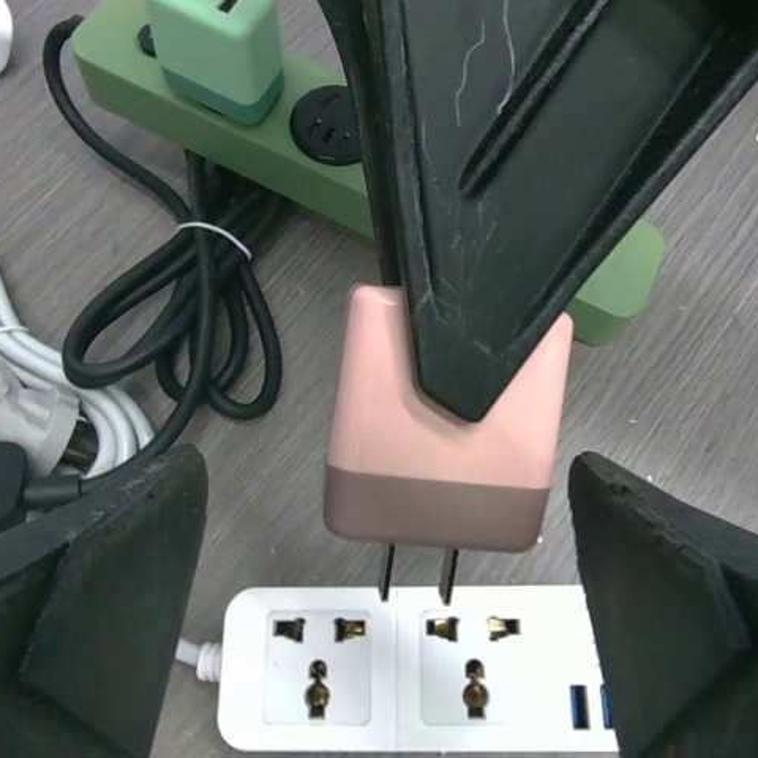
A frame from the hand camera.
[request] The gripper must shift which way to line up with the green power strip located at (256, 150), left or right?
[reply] left
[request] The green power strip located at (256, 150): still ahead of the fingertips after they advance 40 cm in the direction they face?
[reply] No
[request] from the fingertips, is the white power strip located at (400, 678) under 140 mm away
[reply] Yes
